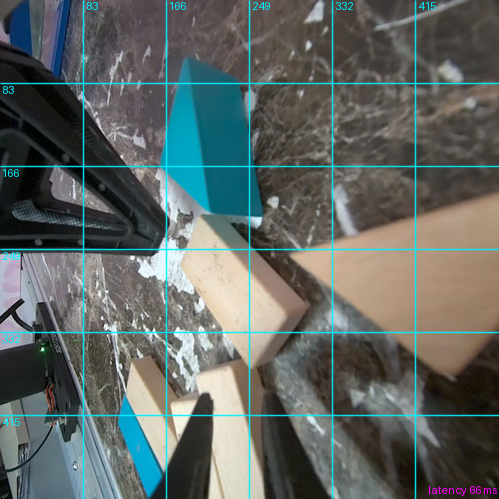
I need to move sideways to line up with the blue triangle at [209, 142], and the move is 1.0 cm left.
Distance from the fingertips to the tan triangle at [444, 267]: 7.5 cm.
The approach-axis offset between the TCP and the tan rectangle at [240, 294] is 2.7 cm.
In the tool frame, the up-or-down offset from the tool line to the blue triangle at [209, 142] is 7.5 cm up.
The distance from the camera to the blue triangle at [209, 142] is 10.3 cm.
